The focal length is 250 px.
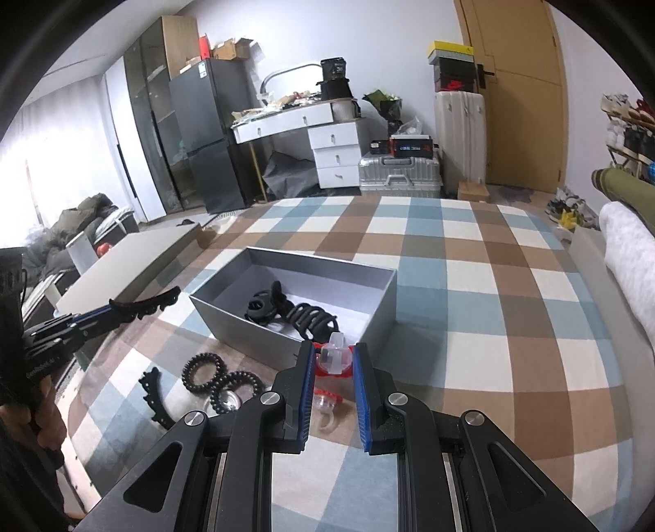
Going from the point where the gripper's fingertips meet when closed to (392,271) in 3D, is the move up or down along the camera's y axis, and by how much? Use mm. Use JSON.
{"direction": "up", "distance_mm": 47}

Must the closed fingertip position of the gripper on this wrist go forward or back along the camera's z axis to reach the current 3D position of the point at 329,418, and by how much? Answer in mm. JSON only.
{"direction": "forward", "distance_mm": 50}

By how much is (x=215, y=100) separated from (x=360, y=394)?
2174 millimetres

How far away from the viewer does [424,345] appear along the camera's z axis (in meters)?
0.220

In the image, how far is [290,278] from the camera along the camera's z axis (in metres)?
0.275

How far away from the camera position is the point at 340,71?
1197 millimetres

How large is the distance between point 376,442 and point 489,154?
7.187 ft

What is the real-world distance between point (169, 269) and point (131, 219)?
1.527m

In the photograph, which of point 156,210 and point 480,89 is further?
point 156,210

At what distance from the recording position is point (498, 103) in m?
1.238

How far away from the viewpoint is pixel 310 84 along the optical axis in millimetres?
1526

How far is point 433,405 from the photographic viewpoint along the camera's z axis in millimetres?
172

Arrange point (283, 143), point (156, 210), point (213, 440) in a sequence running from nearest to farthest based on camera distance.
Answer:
point (213, 440) → point (283, 143) → point (156, 210)

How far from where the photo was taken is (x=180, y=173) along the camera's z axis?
2.030m

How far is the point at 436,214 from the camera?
42.9 centimetres

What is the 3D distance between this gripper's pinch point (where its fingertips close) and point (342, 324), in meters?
0.124

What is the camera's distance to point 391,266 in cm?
32.4

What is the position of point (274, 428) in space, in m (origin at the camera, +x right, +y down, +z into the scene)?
(-0.019, 0.046, 0.070)

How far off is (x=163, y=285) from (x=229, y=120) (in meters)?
1.880

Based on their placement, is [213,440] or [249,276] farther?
[249,276]

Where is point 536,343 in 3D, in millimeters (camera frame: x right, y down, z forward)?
(201, 59, 188)

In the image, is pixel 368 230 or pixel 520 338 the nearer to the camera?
pixel 520 338

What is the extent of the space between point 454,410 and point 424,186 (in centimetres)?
136.4

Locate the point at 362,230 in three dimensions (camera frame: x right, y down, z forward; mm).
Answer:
(45, -91, 415)

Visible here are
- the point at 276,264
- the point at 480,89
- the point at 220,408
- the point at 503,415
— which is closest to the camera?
the point at 503,415

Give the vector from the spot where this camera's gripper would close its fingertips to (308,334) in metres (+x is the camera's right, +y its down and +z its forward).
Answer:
(-0.024, 0.007, 0.085)

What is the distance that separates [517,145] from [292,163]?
1913 millimetres
